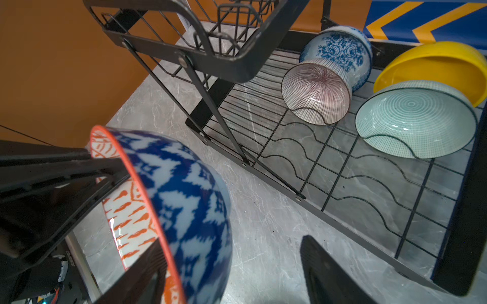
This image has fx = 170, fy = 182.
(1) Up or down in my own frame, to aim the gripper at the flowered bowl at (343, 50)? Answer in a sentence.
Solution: For pointing at the flowered bowl at (343, 50), the required vertical shift in the gripper's own frame is up.
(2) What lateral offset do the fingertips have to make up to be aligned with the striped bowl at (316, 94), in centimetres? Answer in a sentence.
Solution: Measured left/right from the fingertips, the striped bowl at (316, 94) sits 15.3 centimetres to the right.
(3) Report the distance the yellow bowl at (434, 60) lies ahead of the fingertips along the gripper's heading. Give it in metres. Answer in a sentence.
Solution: Depth-wise, along the approach, the yellow bowl at (434, 60) lies in front of the fingers by 0.181 metres.
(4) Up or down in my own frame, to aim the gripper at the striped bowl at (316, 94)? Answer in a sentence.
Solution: In the end effector's frame, pointing straight at the striped bowl at (316, 94) requires the gripper to move up.
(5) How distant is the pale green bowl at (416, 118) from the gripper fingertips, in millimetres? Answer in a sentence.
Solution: Distance from the claw tips to the pale green bowl at (416, 118) is estimated at 311 millimetres.
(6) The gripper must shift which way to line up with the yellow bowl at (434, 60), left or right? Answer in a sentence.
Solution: In the photo, the yellow bowl at (434, 60) is found to the right of the gripper.
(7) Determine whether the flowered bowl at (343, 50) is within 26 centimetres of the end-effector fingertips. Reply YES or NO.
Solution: NO
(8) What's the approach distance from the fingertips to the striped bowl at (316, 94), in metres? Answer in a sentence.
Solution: The forward offset of the striped bowl at (316, 94) from the gripper's fingertips along the gripper's pointing direction is 0.268 metres.
